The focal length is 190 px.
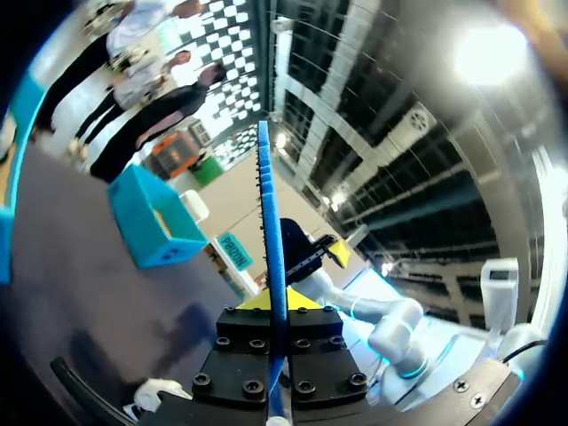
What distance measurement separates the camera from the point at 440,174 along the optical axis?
3082mm

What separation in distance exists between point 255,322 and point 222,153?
7.315 metres

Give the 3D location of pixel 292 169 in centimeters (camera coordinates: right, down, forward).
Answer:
(41.3, -196.2, 757.8)

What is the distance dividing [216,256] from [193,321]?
1.409 meters

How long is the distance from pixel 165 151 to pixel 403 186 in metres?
5.764

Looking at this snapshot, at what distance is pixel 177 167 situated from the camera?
10.740ft

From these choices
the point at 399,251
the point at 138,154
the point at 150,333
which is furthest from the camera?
the point at 399,251

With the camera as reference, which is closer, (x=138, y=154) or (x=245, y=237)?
(x=245, y=237)

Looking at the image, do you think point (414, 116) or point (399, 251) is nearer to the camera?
point (414, 116)

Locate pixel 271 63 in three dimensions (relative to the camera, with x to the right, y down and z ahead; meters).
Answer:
(-0.374, -5.101, 4.661)

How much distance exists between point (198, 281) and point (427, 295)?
6.639 metres

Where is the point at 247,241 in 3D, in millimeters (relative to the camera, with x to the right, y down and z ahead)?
(-476, 329, 2490)

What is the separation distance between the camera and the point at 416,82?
2.215 metres

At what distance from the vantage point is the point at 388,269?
6.500 m

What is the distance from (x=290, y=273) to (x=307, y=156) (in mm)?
7072

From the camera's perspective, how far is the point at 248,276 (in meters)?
2.037

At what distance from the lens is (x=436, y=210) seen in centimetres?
357.0

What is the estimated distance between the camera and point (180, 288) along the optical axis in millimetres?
544

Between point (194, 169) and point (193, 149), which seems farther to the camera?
point (194, 169)

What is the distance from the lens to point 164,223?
767 mm

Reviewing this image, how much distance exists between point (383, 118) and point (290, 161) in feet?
14.845

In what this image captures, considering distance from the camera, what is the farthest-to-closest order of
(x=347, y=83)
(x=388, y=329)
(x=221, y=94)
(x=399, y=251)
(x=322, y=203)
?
(x=322, y=203)
(x=399, y=251)
(x=221, y=94)
(x=347, y=83)
(x=388, y=329)

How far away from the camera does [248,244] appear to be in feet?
8.136
